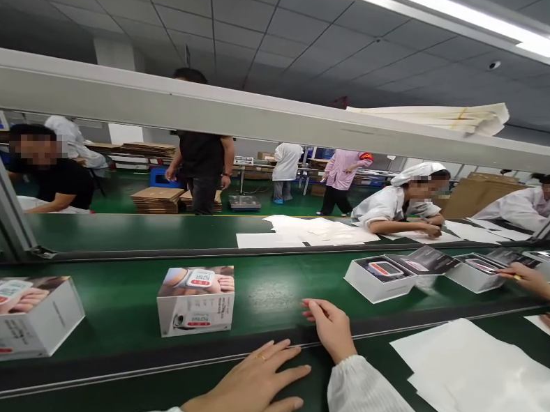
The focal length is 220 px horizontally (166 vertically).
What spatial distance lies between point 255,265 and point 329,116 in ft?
1.944

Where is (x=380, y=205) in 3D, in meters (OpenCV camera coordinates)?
(0.539, -0.004, 1.087)

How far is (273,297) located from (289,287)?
0.203 feet

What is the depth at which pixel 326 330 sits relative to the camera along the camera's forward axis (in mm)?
373

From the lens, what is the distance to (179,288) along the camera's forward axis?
37.6cm

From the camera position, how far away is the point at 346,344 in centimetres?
35.7

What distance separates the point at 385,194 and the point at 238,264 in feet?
2.914

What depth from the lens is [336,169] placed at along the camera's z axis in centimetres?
299.2

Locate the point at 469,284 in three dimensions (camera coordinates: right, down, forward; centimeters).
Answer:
(59.4, 31.5, 62.9)

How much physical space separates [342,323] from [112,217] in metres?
2.045

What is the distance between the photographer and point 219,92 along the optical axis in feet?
0.715

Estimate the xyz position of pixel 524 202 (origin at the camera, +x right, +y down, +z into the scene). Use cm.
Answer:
(173.5, -3.0, 142.8)

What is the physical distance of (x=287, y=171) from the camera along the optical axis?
3.405 m

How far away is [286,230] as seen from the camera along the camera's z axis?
36.06 inches

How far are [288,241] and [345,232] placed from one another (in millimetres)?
300

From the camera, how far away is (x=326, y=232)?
3.050 feet

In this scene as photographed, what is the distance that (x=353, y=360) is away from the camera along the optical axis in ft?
1.065
